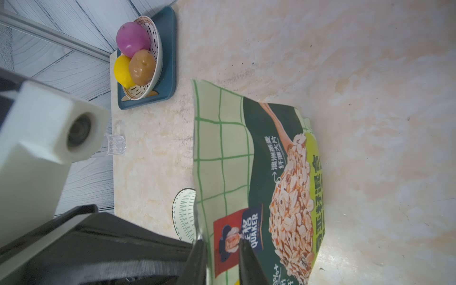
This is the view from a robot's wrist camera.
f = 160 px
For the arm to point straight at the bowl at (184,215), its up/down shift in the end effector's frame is 19.0 centimetres down.
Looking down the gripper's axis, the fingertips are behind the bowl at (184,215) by 19.4 centimetres.
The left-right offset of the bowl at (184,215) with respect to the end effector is 9.3 centimetres left.
